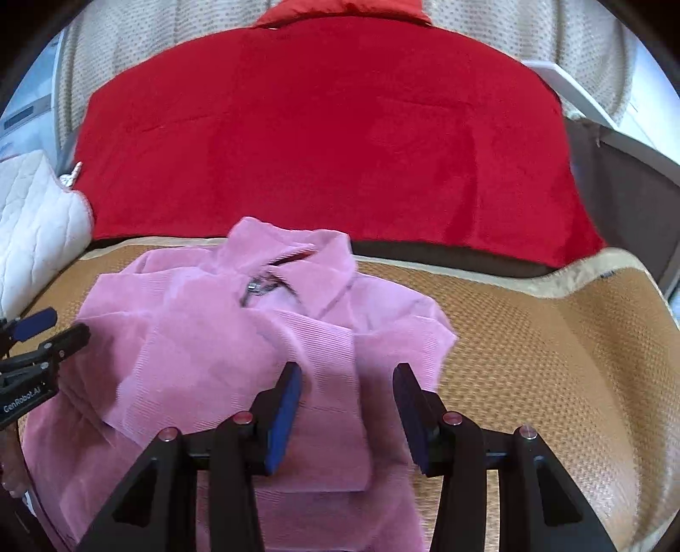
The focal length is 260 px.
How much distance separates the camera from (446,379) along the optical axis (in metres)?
0.211

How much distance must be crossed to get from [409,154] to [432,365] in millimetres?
319

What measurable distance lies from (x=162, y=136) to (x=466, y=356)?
2.036ft

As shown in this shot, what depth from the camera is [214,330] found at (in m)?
0.167

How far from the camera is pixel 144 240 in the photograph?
0.365 metres

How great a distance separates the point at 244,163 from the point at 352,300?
0.298m

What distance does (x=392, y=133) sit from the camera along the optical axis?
34.7 cm

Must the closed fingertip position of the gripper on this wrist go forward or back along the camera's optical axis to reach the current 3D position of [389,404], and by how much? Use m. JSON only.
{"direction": "forward", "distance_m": 0.027}

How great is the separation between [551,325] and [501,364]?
15.6cm

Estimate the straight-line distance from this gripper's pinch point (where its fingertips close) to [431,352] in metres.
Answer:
0.088

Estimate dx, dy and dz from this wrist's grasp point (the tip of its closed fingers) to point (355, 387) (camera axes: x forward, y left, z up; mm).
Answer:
(36, -7, -22)

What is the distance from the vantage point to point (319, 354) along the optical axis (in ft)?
0.571

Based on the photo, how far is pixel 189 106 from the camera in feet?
1.134

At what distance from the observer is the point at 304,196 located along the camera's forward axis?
0.367 meters

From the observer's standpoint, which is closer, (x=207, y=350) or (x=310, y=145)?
(x=207, y=350)

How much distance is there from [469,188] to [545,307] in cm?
22.2

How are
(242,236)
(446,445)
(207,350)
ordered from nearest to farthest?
(446,445) → (207,350) → (242,236)

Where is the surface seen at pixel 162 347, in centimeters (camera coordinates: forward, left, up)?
(14.3, 12.0, -3.3)

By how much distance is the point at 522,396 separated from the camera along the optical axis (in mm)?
196

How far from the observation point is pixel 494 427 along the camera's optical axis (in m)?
0.174

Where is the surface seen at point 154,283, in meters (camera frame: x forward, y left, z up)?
(0.222, 0.197, 0.015)

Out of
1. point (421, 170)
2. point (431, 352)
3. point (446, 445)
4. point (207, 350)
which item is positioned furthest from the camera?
point (421, 170)

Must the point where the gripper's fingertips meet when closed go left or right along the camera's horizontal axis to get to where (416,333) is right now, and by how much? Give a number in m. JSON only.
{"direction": "right", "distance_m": 0.055}

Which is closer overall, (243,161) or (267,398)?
(267,398)

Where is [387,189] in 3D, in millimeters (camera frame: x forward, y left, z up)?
(359, -65, 159)

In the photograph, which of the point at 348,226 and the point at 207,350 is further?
the point at 348,226

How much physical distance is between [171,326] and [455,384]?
0.763ft
